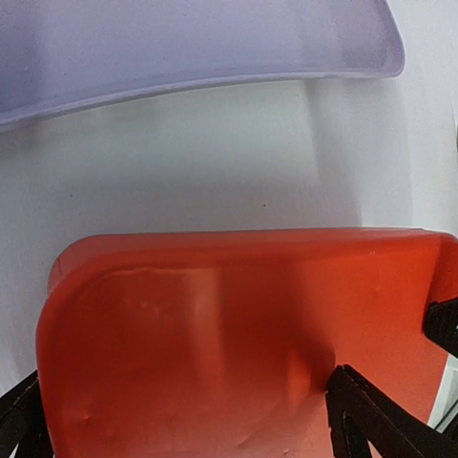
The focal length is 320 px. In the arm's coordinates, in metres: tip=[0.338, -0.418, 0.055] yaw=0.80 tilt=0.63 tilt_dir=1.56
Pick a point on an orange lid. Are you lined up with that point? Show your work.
Orange lid: at (221, 334)
Going straight down, the gripper lands at: (193, 390)
Gap right in the image ≈ -0.003 m
Gap up in the image ≈ 0.026 m
Image right, in the arm's axes = (cos(yaw), sin(yaw)) = (cos(0.80), sin(0.80)) = (0.697, 0.717)
Image up, in the arm's axes = (-sin(yaw), cos(yaw)) = (-0.717, 0.697)
Move = gap right × image right + gap up × image up = -0.003 × (0.697, 0.717) + 0.026 × (-0.717, 0.697) = (-0.021, 0.016) m
Goal = tip + move = (0.338, -0.418) + (-0.021, 0.016) = (0.317, -0.402) m
Distance to move = √((-0.021)² + 0.016²) = 0.026 m
Lined up (within 0.02 m)? 0.026 ≥ 0.02, so no
